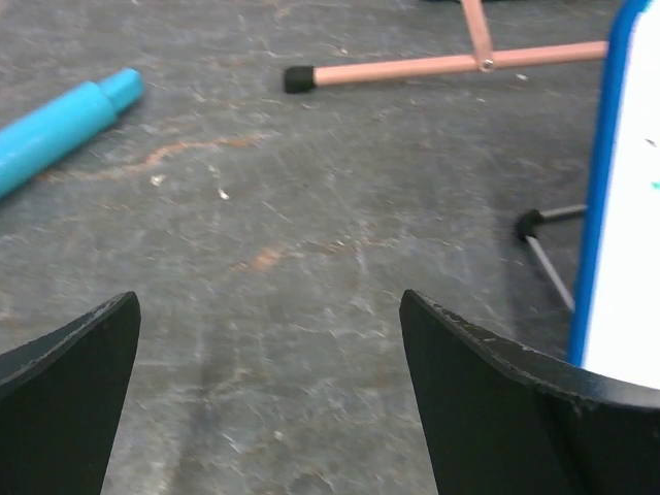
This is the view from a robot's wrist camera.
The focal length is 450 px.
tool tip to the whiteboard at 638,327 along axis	0.017 metres
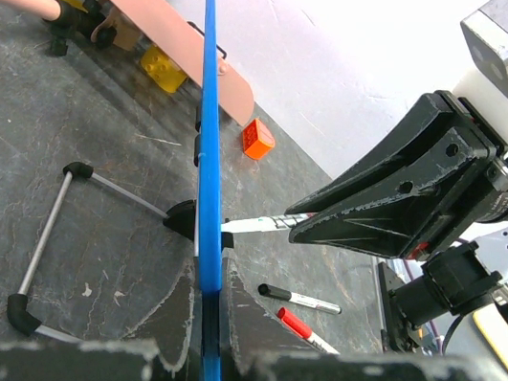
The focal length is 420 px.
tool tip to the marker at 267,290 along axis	0.130 metres
